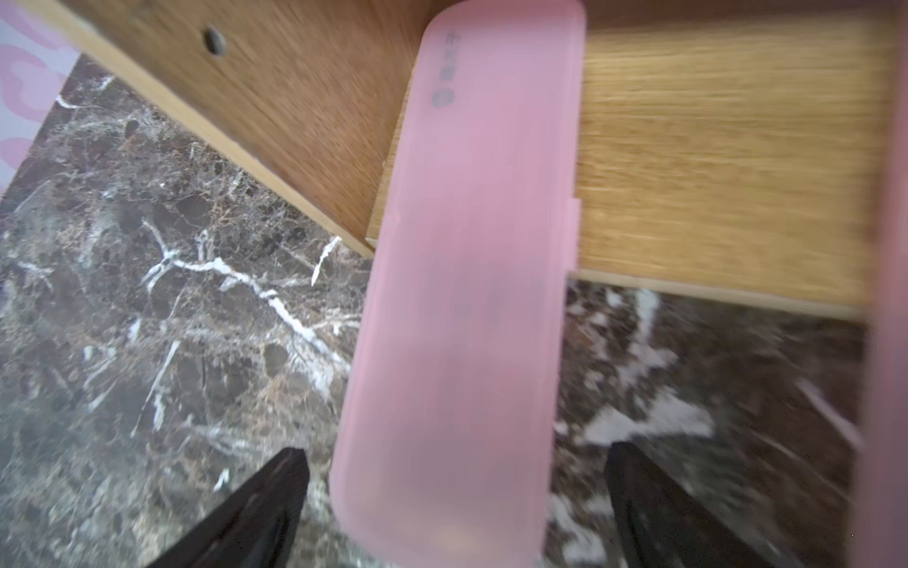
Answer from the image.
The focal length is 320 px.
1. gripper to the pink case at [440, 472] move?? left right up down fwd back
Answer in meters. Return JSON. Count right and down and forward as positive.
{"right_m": -0.004, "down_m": 0.010, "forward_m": 0.005}
